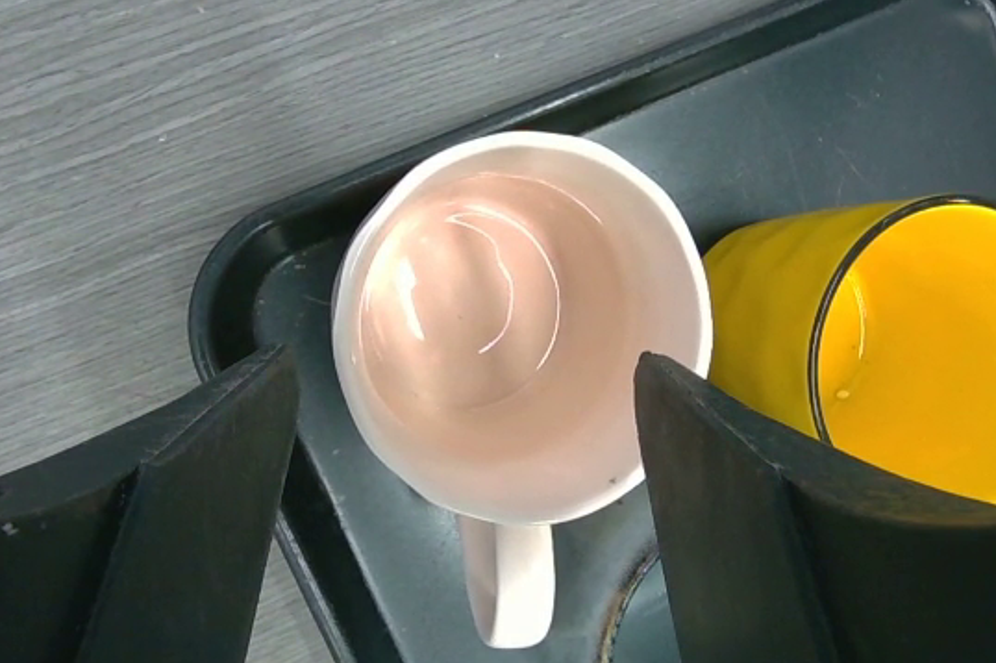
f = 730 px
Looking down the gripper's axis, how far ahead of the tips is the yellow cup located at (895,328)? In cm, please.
About 6.5 cm
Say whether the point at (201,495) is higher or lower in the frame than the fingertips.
Lower
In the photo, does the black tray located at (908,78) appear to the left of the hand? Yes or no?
No
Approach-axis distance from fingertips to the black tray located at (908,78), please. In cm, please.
About 15.8 cm
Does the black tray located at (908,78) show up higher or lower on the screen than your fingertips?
Higher
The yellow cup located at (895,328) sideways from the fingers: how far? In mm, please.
148 mm right
